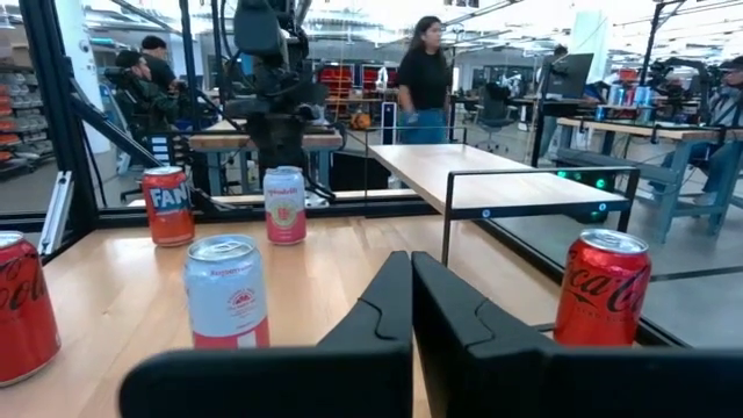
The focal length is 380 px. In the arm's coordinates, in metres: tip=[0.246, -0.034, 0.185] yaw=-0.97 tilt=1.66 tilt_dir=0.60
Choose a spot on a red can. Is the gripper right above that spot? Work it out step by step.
Red can: pixel (607, 268)
Going straight down, the gripper lands: below the image
Error right in the image ≈ 0.189 m
Error up in the image ≈ 0.188 m
Image right, in the arm's axes = (cos(yaw), sin(yaw)) = (cos(-0.97), sin(-0.97)) = (0.565, -0.825)
Image up, in the arm's axes = (-sin(yaw), cos(yaw)) = (0.825, 0.565)
Move = error right · image right + error up · image up = 0.189 · (0.565, -0.825) + 0.188 · (0.825, 0.565) = (0.262, -0.050) m
Goal = tip + move = (0.246, -0.034) + (0.262, -0.050) = (0.508, -0.084) m
Length of the move = √(0.262² + (-0.050)²) = 0.267 m
Lined up (within 0.02 m)? 0.267 ≥ 0.02, so no
